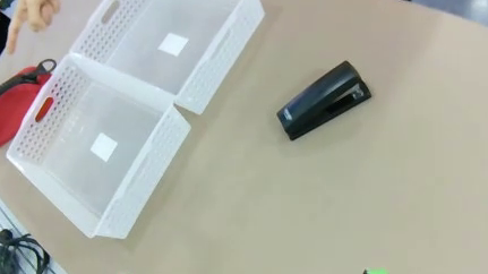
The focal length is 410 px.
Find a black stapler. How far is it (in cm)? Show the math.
Position in the image: (341, 90)
Opposite edges: (284, 127), (360, 77)
Apparent span = √((360 − 284)² + (127 − 77)²) = 91 px
True span ≈ 11.1 cm
Distance = focal length × true span ÷ apparent span = 410 × 11.1 ÷ 91 = 50.0 cm
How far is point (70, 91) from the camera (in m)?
0.70
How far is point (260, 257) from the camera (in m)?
0.49
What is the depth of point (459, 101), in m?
0.46
